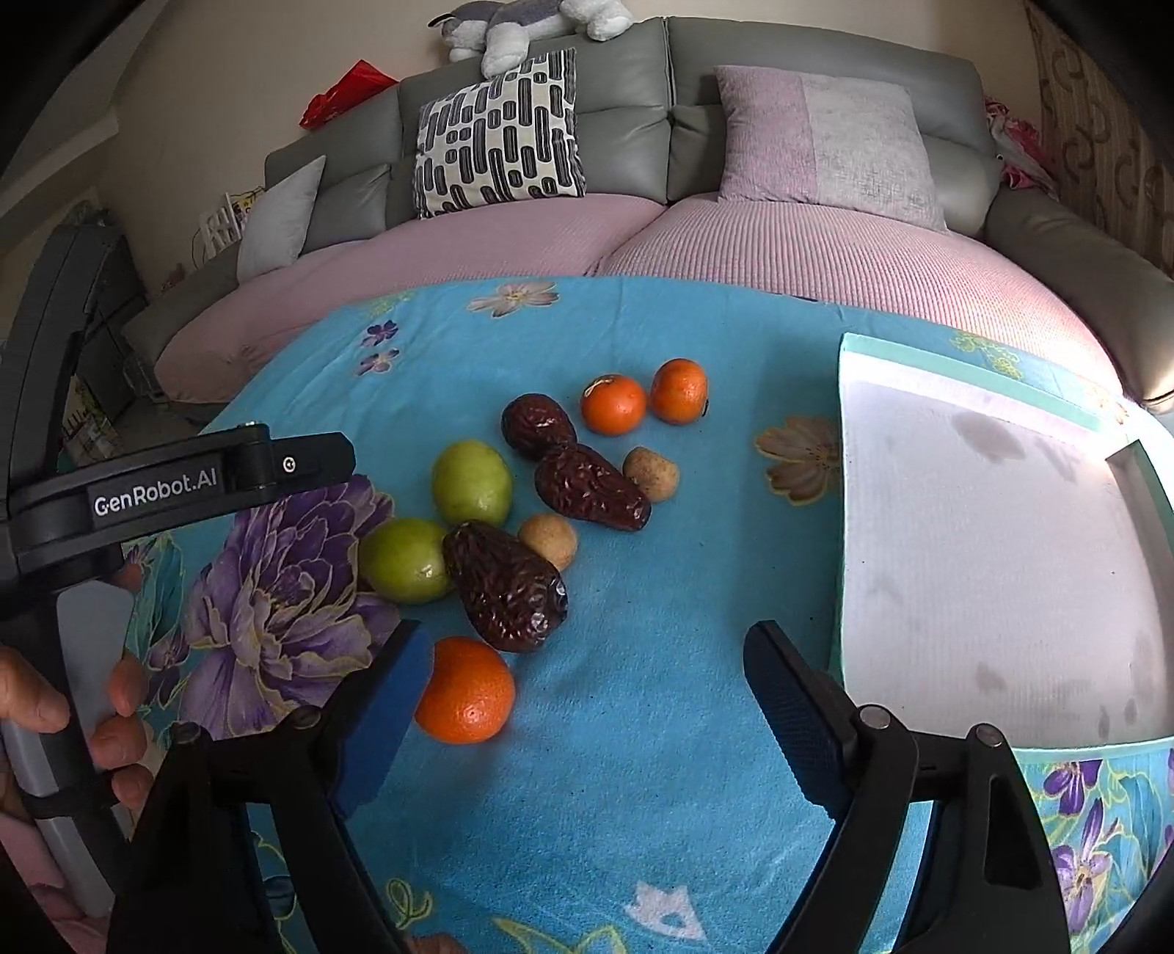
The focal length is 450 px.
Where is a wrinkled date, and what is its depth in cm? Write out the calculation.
Position in the image: (511, 591)
Endpoints: (463, 604), (548, 562)
Span in the image = √((548 − 463)² + (604 − 562)²) = 95 px
True span ≈ 3.5 cm
Distance = focal length × true span / span in the image = 450 × 3.5 / 95 = 16.6 cm
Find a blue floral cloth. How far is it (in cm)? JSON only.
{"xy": [633, 813], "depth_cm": 12.1}
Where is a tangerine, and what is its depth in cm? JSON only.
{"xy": [467, 704], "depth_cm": 13.2}
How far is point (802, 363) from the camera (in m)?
0.266
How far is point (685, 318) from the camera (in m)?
0.317
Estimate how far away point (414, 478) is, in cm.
24.3
